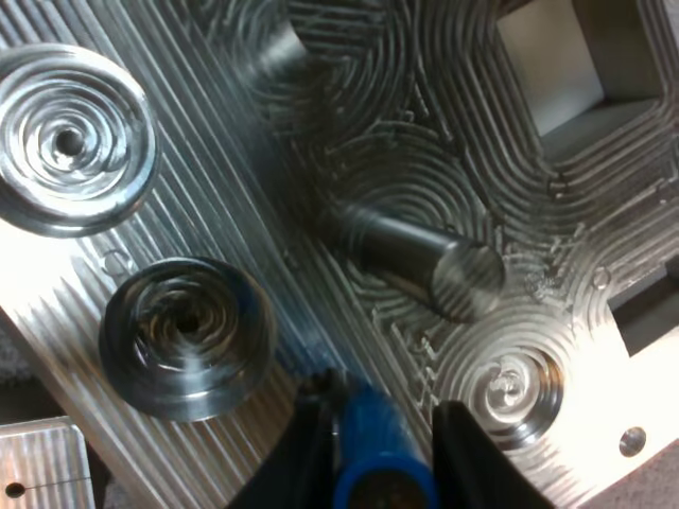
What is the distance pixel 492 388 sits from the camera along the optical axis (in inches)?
7.26

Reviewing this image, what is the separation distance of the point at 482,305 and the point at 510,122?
6.3cm

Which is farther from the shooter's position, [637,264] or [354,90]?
[637,264]

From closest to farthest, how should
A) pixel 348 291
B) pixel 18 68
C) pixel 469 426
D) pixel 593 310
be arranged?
pixel 469 426
pixel 18 68
pixel 348 291
pixel 593 310

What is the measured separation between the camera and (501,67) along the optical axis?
0.164 meters

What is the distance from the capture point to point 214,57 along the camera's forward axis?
145 millimetres

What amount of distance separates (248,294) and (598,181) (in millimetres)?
101

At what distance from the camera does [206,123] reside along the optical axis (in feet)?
0.482

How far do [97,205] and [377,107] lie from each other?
0.226 feet

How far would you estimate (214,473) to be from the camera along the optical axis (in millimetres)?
164

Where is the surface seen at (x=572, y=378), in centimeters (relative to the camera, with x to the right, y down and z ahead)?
(6.6, 3.3, 19.0)

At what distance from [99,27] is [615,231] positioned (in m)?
0.143

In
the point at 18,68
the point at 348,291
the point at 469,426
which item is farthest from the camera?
the point at 348,291

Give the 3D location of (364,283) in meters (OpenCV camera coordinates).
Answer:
(0.004, 0.005, 0.165)

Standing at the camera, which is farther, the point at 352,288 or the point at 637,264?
the point at 637,264

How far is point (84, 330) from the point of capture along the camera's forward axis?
0.487ft

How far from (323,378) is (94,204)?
70mm

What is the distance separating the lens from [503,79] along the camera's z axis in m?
0.165

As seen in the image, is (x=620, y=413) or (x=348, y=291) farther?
(x=620, y=413)

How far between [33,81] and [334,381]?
9.8cm

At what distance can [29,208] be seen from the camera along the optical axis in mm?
142

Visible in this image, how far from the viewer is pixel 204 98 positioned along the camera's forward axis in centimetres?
14.6

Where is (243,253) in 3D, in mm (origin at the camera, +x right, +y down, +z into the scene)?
(-25, -3, 156)
